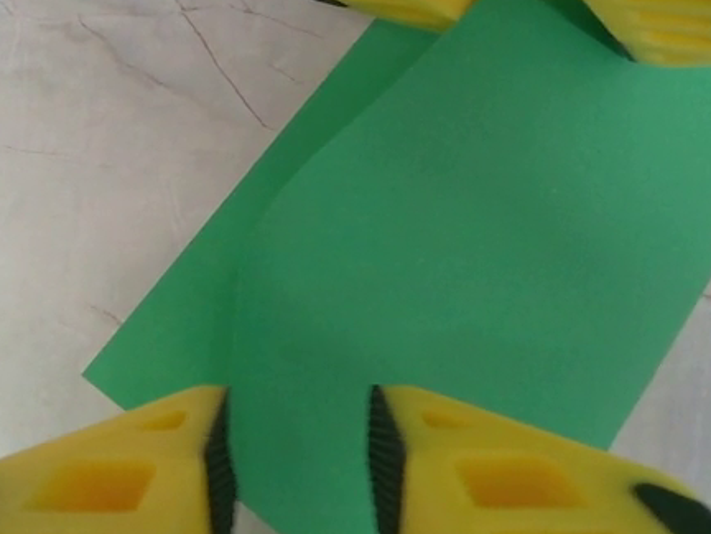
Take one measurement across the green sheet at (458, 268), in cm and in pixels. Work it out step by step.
Actual size ≈ 11.2 cm
Opposite edges: (261, 515), (624, 61)
Size in pixels = sqrt((624 - 261)^2 + (515 - 61)^2) = 581 px
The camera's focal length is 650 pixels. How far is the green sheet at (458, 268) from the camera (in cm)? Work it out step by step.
Depth = focal length * actual size / size in pixels = 650 * 11.2 / 581 = 12.5 cm
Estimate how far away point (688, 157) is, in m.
0.137
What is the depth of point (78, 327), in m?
0.125
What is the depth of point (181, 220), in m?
0.131
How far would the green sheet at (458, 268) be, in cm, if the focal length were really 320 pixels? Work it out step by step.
Depth = focal length * actual size / size in pixels = 320 * 11.2 / 581 = 6.2 cm
